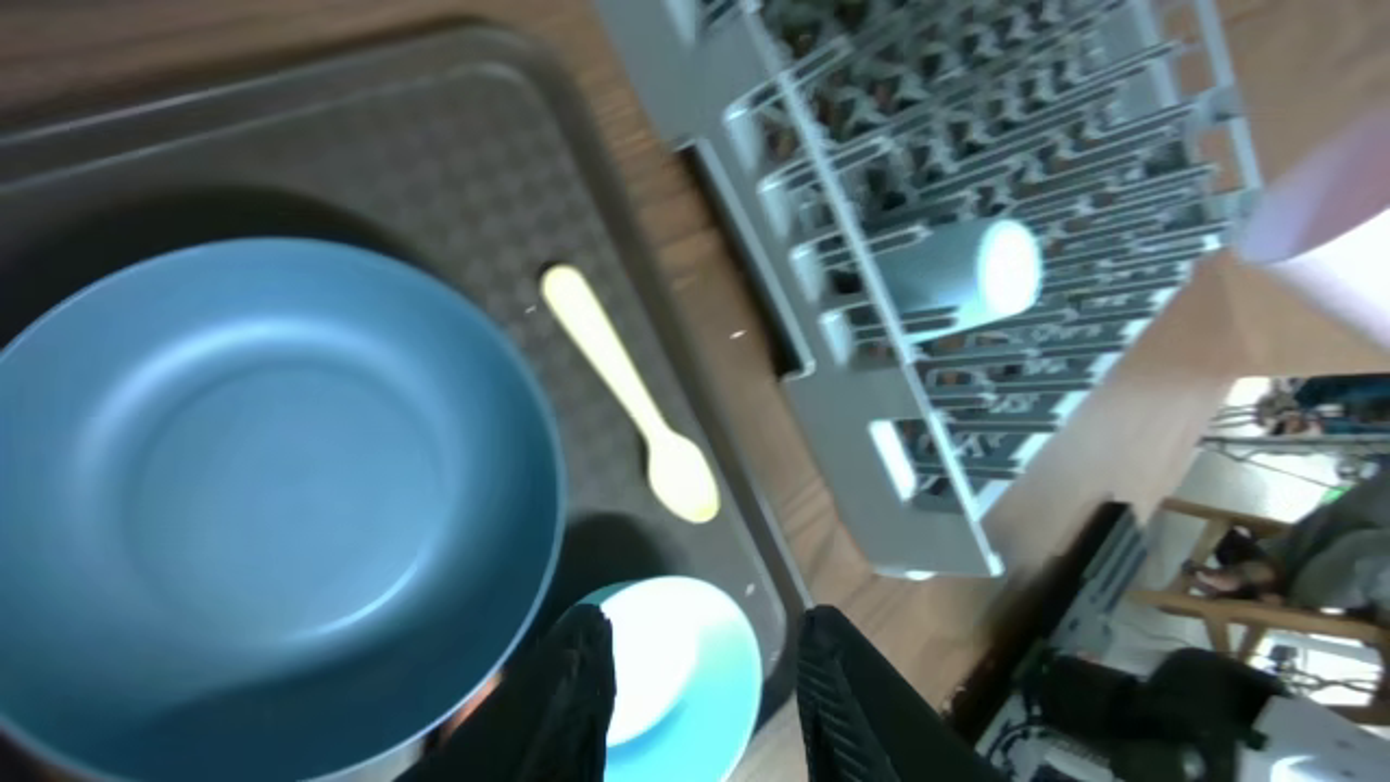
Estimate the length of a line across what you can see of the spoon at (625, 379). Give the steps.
True size: about 16.3 cm
Endpoints: (560, 265), (705, 520)
Size in the image = sqrt((705 - 560)^2 + (520 - 265)^2) = 293 px
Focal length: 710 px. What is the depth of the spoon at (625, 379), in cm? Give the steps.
Distance = focal length * true size / size in the image = 710 * 16.3 / 293 = 39.5 cm
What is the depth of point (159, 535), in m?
0.275
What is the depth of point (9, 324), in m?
0.258
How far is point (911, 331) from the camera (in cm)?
42.3
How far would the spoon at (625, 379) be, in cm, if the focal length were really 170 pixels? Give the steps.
Distance = focal length * true size / size in the image = 170 * 16.3 / 293 = 9.5 cm
